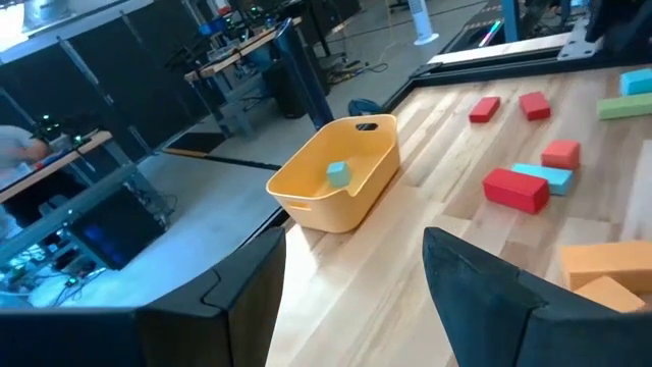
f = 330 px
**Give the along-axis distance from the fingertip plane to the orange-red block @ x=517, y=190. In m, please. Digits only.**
0.238

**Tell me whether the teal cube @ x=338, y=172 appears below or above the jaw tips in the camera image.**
above

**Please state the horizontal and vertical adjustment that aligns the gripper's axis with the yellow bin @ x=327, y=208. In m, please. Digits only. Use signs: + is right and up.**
(-0.012, -0.116)

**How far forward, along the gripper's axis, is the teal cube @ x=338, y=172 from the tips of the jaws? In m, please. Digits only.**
0.419

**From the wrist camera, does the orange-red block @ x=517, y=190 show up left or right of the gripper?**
right

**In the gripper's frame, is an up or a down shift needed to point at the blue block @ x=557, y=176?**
down

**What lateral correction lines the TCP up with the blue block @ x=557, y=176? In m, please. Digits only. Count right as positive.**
0.244

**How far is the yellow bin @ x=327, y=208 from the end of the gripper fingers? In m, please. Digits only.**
0.316

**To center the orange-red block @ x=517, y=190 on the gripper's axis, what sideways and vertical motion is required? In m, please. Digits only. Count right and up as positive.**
(0.194, -0.070)

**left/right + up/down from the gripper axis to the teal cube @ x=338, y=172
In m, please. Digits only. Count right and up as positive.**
(0.005, -0.108)

